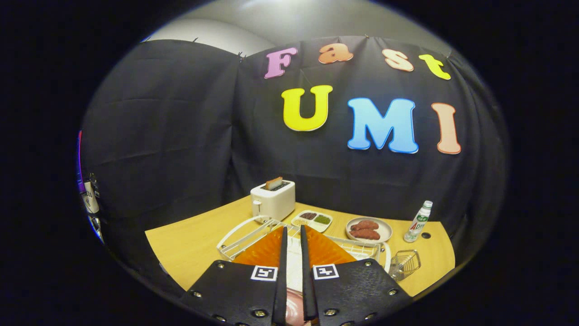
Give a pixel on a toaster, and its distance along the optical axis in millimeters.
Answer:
(272, 199), 550 millimeters

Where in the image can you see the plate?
(295, 309)

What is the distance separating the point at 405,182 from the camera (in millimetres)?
575

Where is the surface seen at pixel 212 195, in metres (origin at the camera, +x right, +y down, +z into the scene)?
(-0.613, 0.231, 0.973)

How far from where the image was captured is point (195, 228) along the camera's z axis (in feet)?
1.547

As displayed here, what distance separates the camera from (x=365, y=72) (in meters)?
0.602

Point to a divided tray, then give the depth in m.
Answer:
(312,220), 0.612 m

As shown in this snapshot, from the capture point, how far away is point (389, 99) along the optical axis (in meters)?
0.571

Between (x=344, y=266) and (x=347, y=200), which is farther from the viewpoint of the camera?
(x=347, y=200)

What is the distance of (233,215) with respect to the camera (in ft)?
2.054

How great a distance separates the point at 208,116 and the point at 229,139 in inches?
10.65

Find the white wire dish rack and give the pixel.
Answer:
[239, 235]

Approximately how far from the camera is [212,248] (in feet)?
1.232

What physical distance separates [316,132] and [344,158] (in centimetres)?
22.2

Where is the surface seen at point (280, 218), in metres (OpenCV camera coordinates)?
(-0.061, 0.248, 0.608)

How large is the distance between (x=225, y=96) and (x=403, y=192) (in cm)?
139.0

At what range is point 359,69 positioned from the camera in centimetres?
61.5

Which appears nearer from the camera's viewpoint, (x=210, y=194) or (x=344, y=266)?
(x=344, y=266)

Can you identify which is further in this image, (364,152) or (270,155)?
(270,155)

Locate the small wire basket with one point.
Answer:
(404, 264)

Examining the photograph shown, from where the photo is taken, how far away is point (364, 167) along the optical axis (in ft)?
2.224

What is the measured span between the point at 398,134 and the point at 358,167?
0.953ft

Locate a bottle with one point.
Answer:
[418,222]
